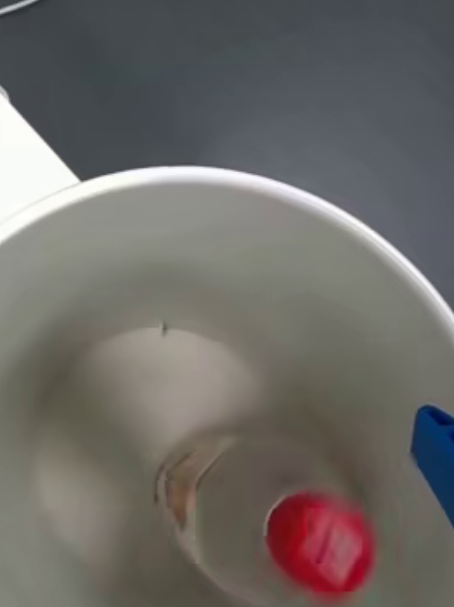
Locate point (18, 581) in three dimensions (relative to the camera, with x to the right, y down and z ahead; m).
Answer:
(-0.093, 0.124, 0.309)

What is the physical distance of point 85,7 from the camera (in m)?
1.262

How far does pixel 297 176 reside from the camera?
1.257 m

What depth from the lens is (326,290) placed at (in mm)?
281

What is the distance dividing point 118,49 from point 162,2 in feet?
0.442

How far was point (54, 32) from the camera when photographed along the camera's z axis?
4.085 ft

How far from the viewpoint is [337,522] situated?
226mm

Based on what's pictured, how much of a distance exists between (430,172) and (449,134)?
0.296ft

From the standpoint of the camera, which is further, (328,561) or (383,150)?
(383,150)

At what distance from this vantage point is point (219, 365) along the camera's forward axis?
44.6cm

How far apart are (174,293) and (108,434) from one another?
4.53 inches

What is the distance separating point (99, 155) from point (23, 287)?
1.001m

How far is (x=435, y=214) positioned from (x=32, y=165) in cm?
96.5

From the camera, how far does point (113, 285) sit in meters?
0.330

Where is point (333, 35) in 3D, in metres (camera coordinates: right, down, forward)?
(0.210, -0.527, 1.318)

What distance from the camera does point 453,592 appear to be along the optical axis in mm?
238

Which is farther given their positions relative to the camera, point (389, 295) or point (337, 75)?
point (337, 75)

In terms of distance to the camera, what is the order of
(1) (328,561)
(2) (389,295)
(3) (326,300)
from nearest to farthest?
(1) (328,561) → (2) (389,295) → (3) (326,300)

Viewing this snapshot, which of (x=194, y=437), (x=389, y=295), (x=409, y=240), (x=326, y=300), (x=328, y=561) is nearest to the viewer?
(x=328, y=561)

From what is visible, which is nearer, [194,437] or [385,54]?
[194,437]

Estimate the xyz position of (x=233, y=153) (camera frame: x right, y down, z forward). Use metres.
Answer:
(0.011, -0.278, 1.250)

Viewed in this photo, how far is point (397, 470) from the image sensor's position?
0.289 metres

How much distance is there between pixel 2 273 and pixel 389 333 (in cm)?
14.5
